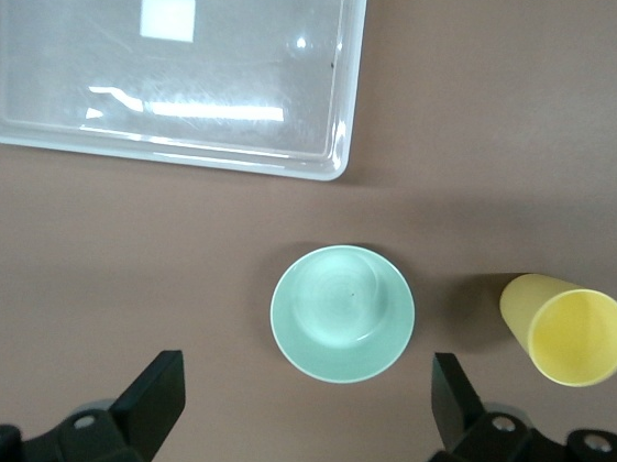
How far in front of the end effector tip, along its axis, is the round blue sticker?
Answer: round blue sticker not found
